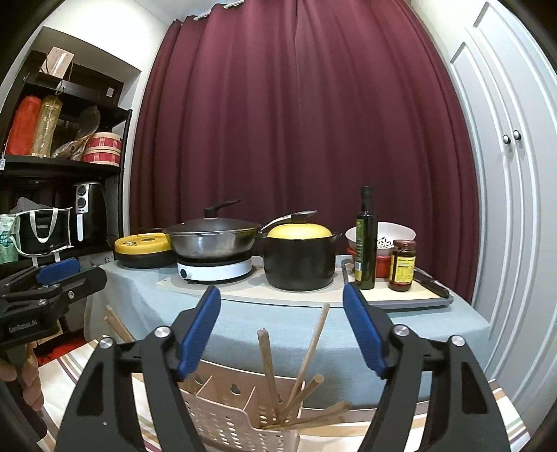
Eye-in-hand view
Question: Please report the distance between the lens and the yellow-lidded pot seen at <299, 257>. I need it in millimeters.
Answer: Roughly 551 millimeters.

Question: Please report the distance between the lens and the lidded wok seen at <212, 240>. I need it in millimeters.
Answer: Roughly 562 millimeters.

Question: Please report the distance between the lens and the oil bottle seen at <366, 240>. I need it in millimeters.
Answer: Roughly 505 millimeters.

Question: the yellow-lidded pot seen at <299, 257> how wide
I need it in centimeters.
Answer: 21.2 centimeters or so.

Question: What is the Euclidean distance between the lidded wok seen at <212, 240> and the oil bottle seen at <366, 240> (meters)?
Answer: 0.404 meters

